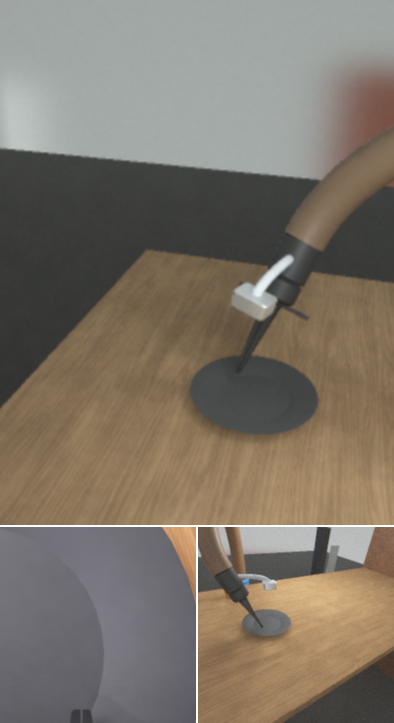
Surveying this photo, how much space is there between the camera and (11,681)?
5.54 inches

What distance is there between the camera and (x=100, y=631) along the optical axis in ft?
0.49

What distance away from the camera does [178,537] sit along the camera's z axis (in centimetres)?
16.6

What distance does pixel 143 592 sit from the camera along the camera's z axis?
0.488 ft

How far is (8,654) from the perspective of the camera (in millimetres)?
141
